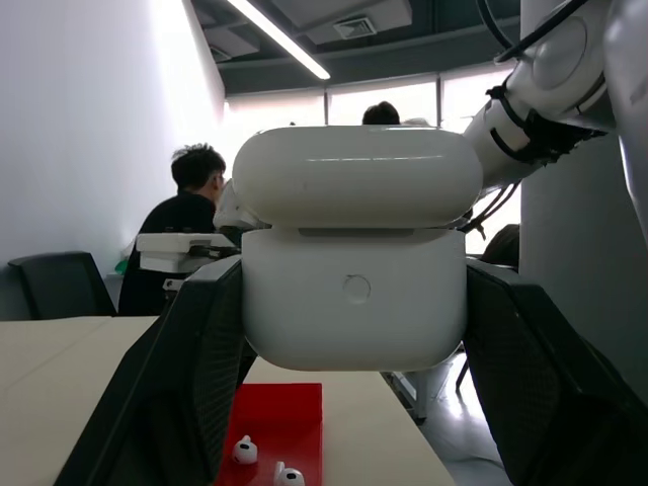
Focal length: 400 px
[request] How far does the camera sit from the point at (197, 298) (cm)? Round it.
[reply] The point at (197, 298) is at a depth of 7 cm.
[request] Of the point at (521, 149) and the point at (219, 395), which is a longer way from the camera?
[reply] Given the point at (521, 149) and the point at (219, 395), the farther one from the lens is the point at (521, 149).
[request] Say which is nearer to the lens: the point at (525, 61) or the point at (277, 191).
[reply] Measured from the camera, the closer of the point at (525, 61) and the point at (277, 191) is the point at (277, 191).
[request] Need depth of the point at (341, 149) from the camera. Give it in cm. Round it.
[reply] The point at (341, 149) sits 8 cm from the camera.
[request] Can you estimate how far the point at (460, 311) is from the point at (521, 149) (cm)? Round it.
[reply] The distance of the point at (521, 149) from the point at (460, 311) is about 26 cm.
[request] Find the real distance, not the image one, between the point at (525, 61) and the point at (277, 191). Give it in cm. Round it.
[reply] A string stretched from the point at (525, 61) to the point at (277, 191) would measure 27 cm.
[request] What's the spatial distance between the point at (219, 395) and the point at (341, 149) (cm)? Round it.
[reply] The distance of the point at (219, 395) from the point at (341, 149) is about 5 cm.
